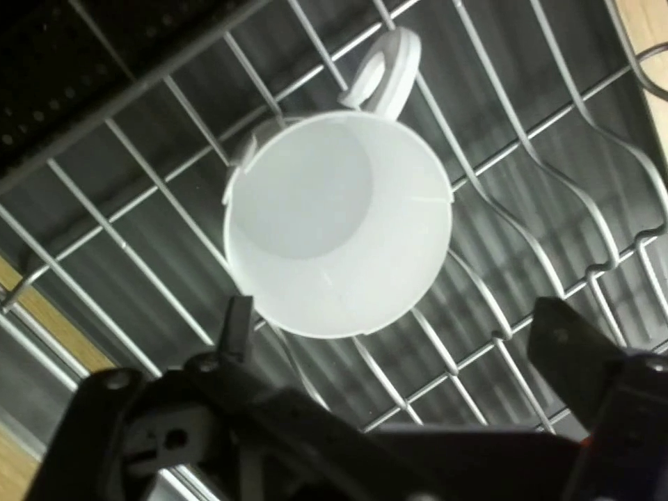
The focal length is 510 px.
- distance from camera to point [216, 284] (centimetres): 25.6
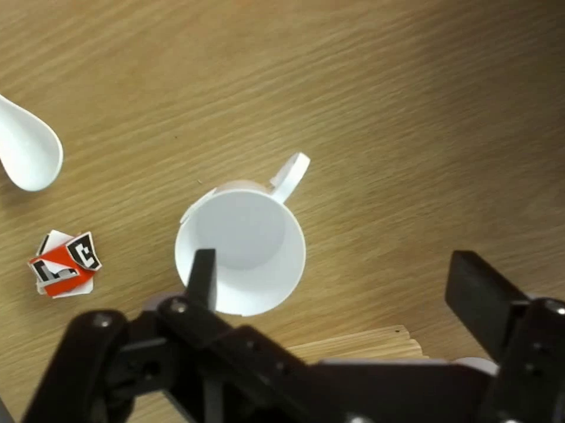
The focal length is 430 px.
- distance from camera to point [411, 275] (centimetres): 33.0
